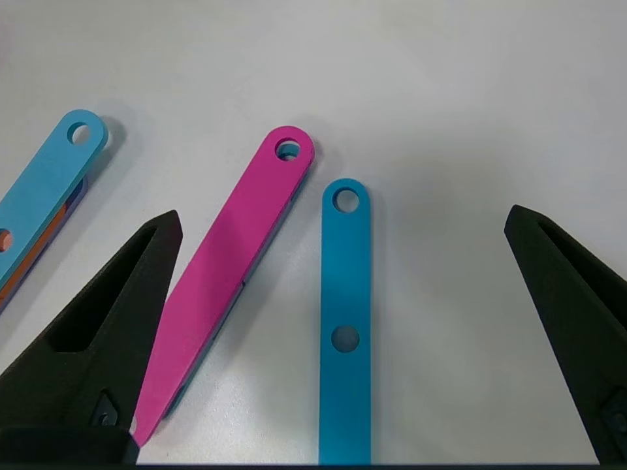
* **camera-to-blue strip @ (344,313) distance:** 15.2 cm
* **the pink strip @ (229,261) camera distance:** 15.4 cm
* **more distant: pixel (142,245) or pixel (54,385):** Pixel (142,245)
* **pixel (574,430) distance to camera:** 14.7 cm
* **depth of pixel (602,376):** 8.3 cm
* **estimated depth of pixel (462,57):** 17.7 cm
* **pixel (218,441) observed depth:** 15.2 cm
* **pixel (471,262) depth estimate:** 16.1 cm
